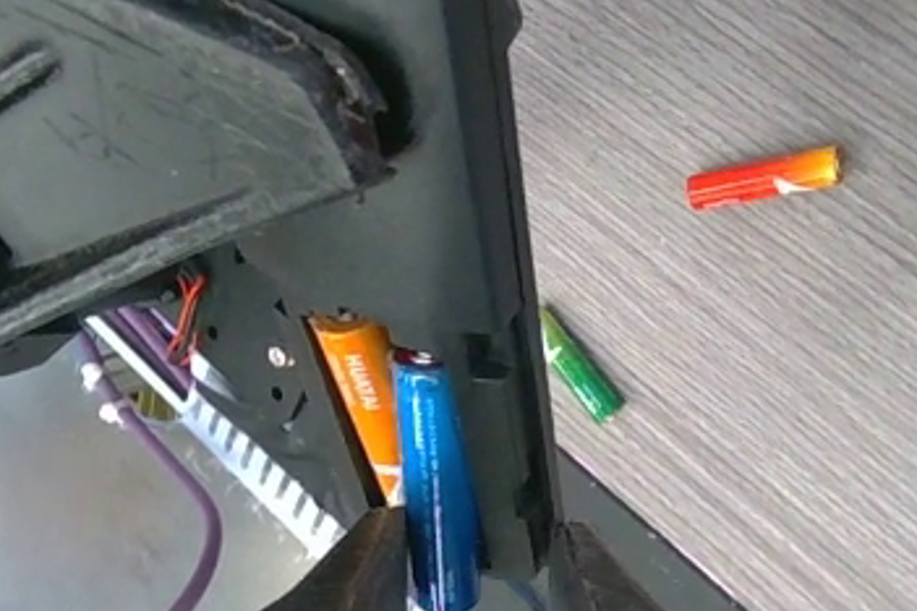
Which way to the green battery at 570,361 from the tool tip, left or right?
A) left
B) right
B
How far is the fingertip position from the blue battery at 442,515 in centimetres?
1.3 cm
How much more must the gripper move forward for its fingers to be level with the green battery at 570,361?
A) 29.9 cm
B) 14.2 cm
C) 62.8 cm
B
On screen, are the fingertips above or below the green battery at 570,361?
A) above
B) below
B
